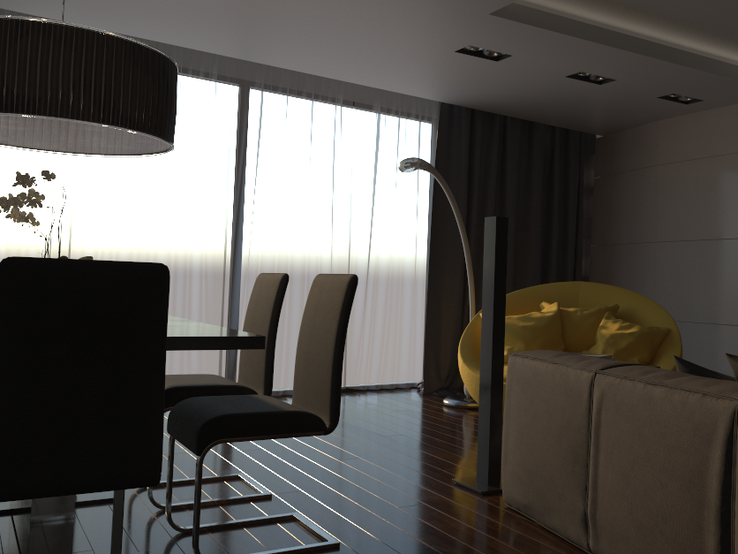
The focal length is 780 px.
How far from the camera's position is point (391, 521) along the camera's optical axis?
310 cm

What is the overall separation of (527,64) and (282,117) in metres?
2.07

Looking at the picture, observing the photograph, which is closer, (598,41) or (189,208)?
(598,41)

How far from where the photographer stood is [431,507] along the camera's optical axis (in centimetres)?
330

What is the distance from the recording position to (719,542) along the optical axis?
2.02m

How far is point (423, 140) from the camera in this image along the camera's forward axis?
7.10m

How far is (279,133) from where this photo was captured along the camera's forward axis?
20.6 ft

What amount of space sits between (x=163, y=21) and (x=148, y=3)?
0.32 m

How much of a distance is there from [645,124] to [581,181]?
2.99ft

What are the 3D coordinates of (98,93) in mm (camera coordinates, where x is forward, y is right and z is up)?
(2582, -866, 593)

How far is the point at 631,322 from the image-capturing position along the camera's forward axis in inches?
214

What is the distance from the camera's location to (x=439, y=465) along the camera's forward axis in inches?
160

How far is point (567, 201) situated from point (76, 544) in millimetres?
5825

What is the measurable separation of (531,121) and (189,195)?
3.32 metres

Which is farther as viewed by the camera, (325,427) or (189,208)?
(189,208)

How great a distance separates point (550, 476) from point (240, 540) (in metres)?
1.14

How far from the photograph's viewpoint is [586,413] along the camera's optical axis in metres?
2.68

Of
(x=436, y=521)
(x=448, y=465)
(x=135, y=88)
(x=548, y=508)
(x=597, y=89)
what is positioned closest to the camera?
(x=135, y=88)

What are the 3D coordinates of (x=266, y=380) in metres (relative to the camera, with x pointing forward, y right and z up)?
(3.43, -0.44, -0.44)

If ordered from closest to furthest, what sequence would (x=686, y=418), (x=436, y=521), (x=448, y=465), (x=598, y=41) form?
(x=686, y=418) → (x=436, y=521) → (x=448, y=465) → (x=598, y=41)

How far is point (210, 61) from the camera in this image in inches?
235

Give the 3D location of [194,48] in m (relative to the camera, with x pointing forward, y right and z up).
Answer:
(5.42, -1.19, 1.57)

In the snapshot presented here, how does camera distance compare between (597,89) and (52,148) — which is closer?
(52,148)
